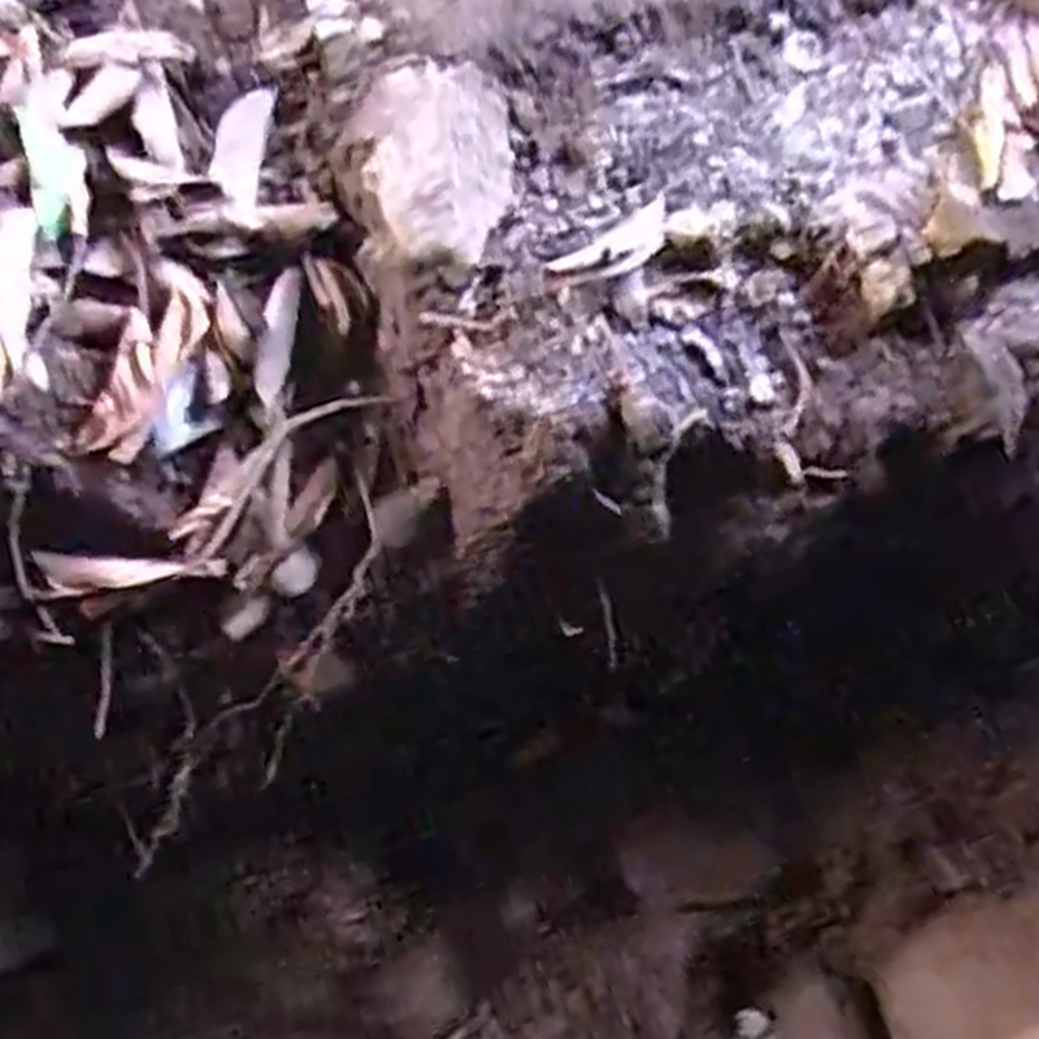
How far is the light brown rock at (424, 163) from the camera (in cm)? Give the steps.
Endpoints: (424, 59), (424, 263)
Physical span ~ 12.9 cm
Apparent span = 263 - 59 = 204 px
Focal length ~ 1150 px
Depth = focal length * physical span / apparent span = 1150 * 12.9 / 204 = 72.7 cm
